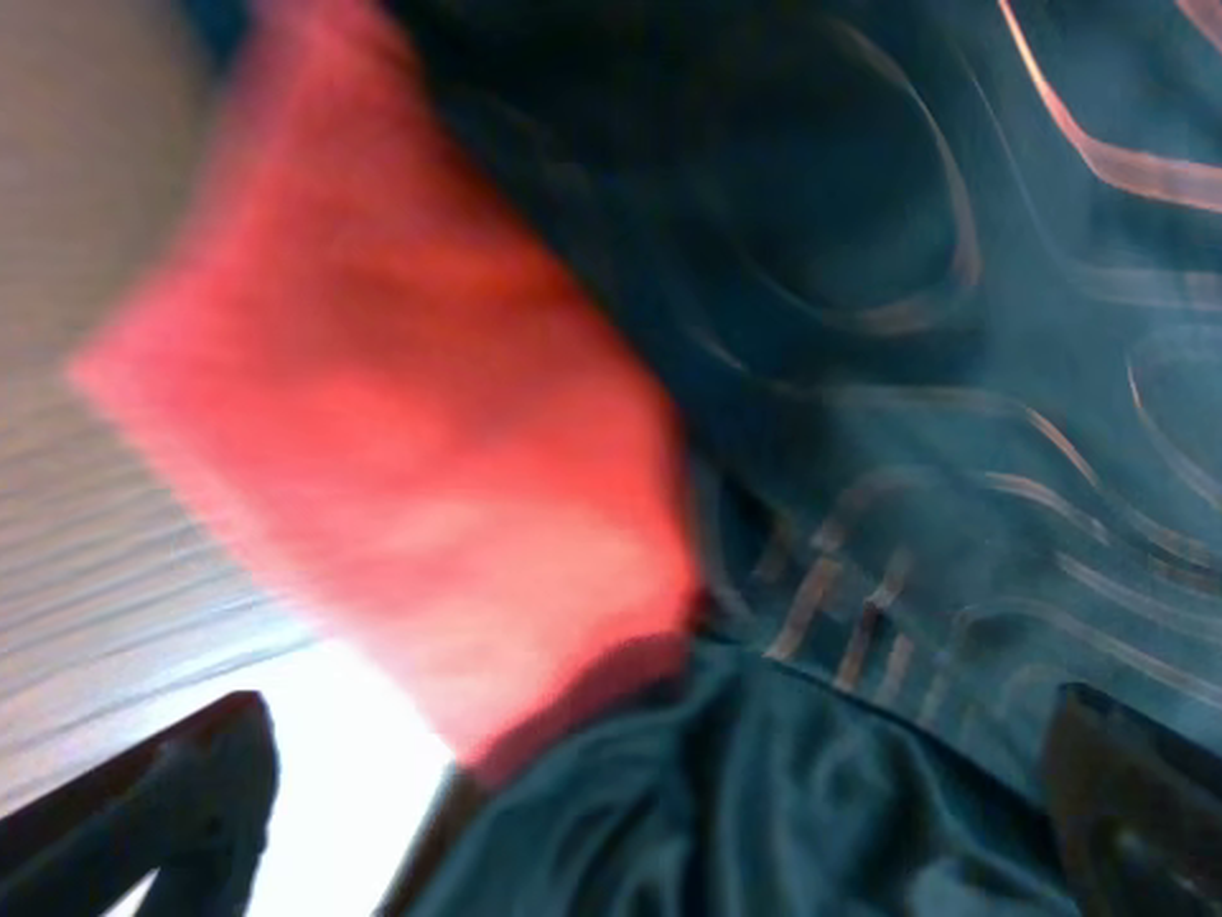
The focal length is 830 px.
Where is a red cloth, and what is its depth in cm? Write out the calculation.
Pixel: (403, 485)
Endpoints: (215, 175), (580, 678)
Apparent size = √((580 - 215)² + (678 - 175)²) = 621 px
Real size ≈ 12.7 cm
Distance from the camera = focal length · real size / apparent size = 830 · 12.7 / 621 = 17.0 cm
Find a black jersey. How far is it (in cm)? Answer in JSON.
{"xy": [1070, 383], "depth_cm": 19.7}
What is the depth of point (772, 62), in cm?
17.3
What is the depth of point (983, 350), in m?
0.192
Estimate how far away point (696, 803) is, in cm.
18.4
